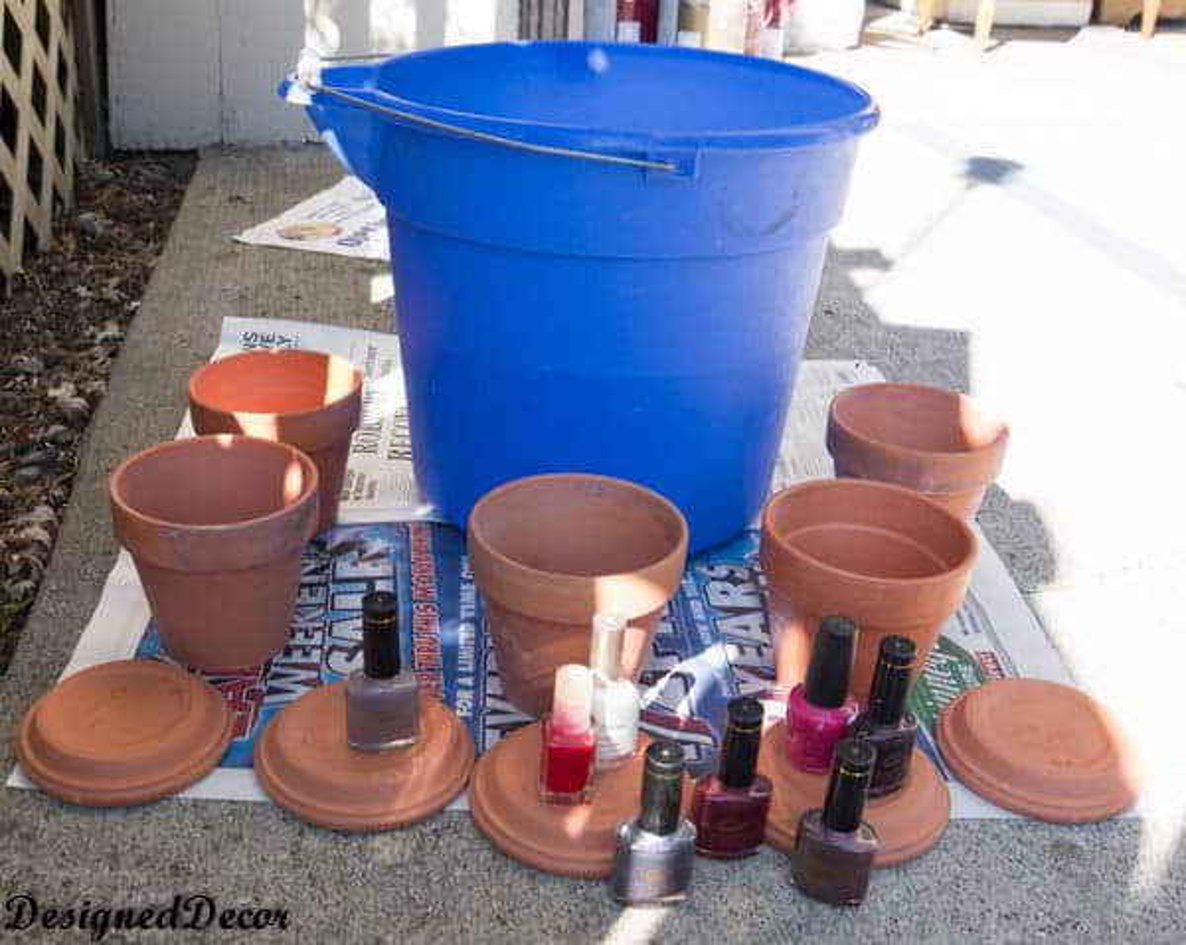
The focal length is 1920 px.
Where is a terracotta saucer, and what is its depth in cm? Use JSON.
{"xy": [552, 823], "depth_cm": 88.7}
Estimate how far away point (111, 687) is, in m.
0.95
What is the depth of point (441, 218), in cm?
101.3
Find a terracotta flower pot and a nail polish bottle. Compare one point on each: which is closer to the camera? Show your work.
Terracotta flower pot: at (572, 572), depth: about 102.3 cm
Nail polish bottle: at (839, 833), depth: about 86.4 cm
Compare the depths: 86.4 < 102.3
Closer to the camera: nail polish bottle
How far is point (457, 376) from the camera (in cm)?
107.1
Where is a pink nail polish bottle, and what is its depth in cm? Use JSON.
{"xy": [823, 698], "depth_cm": 90.9}
